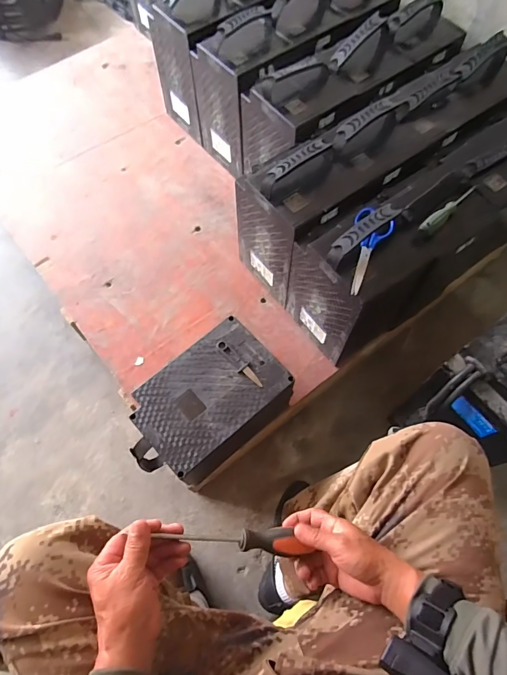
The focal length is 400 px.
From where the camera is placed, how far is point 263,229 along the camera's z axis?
0.815 metres

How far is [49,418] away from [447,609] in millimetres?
888

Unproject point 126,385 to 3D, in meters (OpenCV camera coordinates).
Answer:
(-0.272, 0.111, 0.857)

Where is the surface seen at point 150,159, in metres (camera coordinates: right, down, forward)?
(-0.274, -0.462, 1.157)

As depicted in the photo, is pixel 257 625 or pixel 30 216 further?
pixel 30 216

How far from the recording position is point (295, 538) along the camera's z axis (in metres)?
0.459

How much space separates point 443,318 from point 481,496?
2.175 ft

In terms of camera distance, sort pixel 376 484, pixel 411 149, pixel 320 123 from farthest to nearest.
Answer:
pixel 320 123, pixel 411 149, pixel 376 484

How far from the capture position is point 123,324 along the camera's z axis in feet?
3.048

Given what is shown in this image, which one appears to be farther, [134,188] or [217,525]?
[134,188]

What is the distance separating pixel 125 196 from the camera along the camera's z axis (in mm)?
1107

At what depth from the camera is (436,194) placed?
72.0cm

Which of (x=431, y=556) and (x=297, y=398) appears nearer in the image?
(x=431, y=556)

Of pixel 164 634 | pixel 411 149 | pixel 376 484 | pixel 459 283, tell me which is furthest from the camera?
pixel 459 283

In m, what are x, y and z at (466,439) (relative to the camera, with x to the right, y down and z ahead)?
(0.281, 0.139, 0.513)

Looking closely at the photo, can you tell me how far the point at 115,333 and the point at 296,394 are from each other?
1.417 ft

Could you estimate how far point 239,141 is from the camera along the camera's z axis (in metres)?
1.000

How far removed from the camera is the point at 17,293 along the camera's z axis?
106.4 centimetres

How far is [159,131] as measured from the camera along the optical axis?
3.918ft

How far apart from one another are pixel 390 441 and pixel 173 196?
853mm

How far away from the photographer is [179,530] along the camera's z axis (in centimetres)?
43.7

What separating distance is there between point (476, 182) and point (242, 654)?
2.698 ft

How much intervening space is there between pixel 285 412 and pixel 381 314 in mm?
300
